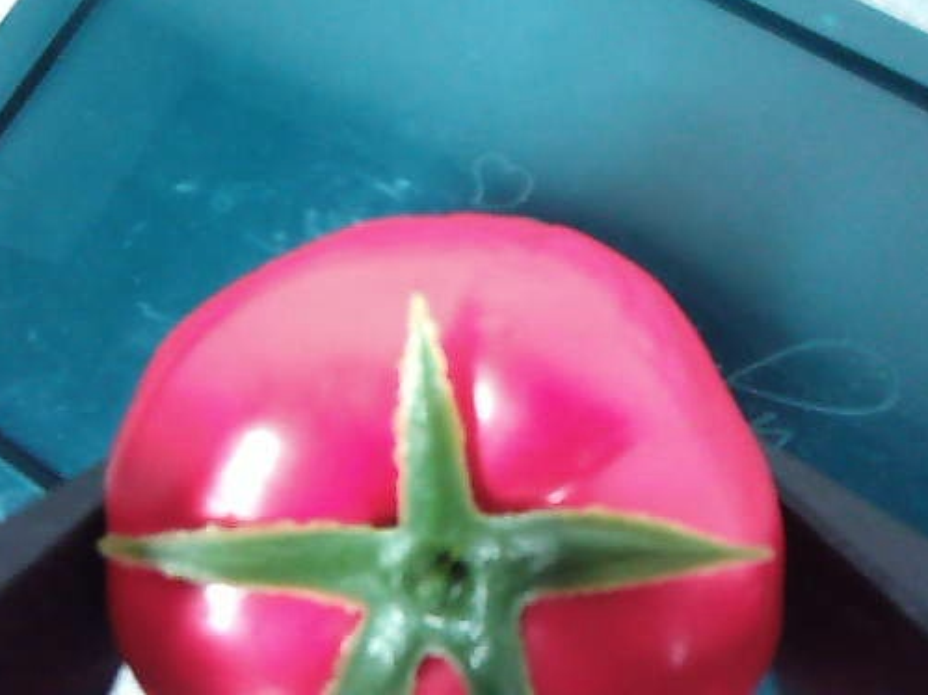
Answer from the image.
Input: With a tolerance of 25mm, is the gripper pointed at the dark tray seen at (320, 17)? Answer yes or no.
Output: no
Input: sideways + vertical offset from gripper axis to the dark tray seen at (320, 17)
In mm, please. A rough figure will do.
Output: 25 left; 55 up
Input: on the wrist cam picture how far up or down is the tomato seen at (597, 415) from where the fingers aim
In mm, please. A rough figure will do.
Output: 32 up
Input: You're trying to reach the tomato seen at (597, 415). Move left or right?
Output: right
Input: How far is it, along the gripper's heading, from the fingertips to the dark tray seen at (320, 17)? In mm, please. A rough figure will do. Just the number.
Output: 62
